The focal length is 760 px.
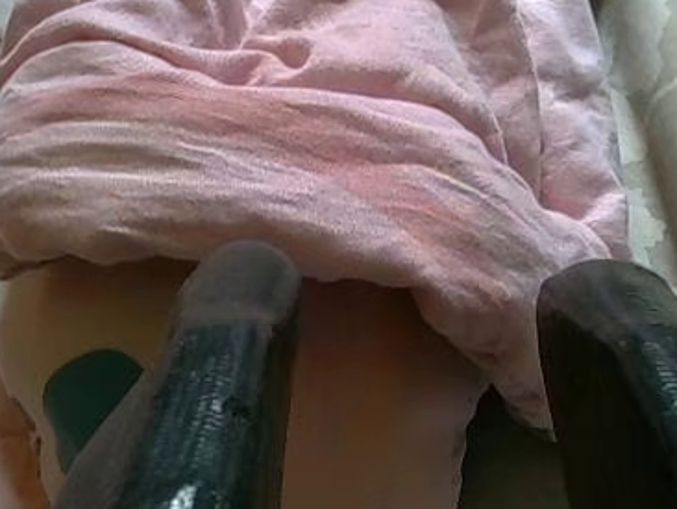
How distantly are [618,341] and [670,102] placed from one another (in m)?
0.17

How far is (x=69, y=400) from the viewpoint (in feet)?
0.50

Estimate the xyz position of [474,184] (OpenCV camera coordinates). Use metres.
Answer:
(0.023, -0.012, 0.128)

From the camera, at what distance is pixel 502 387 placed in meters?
0.14

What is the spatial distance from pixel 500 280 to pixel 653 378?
0.191ft

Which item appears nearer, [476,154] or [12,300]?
[476,154]

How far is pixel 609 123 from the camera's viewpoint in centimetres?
18.2

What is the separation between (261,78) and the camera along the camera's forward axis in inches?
5.61

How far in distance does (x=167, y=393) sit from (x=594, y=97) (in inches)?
6.04

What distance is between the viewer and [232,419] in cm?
6.3

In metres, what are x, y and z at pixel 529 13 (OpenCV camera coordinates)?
(0.048, -0.061, 0.187)

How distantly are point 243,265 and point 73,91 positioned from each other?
0.175 ft

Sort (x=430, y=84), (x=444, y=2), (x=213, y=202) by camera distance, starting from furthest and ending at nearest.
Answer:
(x=444, y=2) > (x=430, y=84) > (x=213, y=202)

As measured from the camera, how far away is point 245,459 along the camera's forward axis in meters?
0.06

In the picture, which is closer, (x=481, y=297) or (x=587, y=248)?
(x=481, y=297)

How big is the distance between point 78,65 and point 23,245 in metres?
0.03

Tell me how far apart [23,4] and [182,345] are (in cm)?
12.6

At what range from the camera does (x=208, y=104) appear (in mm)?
130

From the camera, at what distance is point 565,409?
96mm

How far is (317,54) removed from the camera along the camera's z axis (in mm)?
143

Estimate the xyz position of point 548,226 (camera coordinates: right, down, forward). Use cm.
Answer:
(3.9, -0.5, 13.8)

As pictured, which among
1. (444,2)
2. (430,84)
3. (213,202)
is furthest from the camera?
(444,2)
